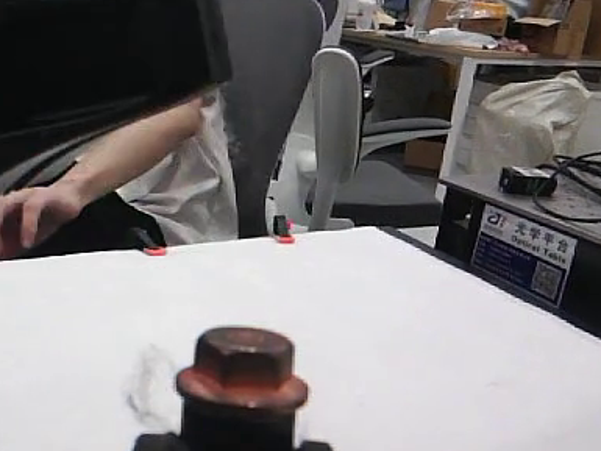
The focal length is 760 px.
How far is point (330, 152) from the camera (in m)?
1.01
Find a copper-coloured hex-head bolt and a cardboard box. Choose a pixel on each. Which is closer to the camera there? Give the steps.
Copper-coloured hex-head bolt: at (241, 370), depth ≈ 10.9 cm
Cardboard box: at (553, 38), depth ≈ 256.3 cm
Comparison: 10.9 < 256.3
Closer to the camera: copper-coloured hex-head bolt
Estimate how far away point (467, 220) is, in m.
0.79
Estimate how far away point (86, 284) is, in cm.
63.6
